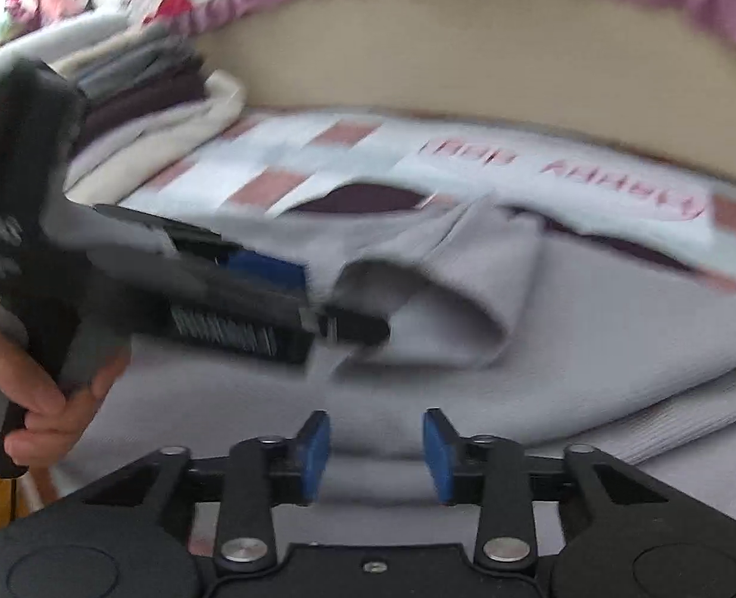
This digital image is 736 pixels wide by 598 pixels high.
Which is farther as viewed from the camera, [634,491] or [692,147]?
[692,147]

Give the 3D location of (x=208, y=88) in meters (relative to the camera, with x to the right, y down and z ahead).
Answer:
(-0.238, -0.317, 0.584)

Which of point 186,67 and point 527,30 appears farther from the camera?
point 186,67

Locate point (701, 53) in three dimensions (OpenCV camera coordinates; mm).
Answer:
(304, -233, 276)

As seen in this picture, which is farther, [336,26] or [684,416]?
[336,26]

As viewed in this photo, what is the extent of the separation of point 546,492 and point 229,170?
1.671 ft

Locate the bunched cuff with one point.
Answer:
[441,289]

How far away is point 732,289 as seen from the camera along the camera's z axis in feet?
0.752

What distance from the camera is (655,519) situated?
0.056 m

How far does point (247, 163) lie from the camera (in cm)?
51.1

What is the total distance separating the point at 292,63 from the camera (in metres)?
0.579

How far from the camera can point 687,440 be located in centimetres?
16.9

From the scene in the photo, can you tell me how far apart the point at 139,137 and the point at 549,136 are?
1.680 feet

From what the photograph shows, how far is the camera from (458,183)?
37.5cm

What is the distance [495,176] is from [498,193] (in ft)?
0.103

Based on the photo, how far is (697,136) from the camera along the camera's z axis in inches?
13.06

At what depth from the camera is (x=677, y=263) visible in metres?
0.256

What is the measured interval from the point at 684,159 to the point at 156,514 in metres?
0.494
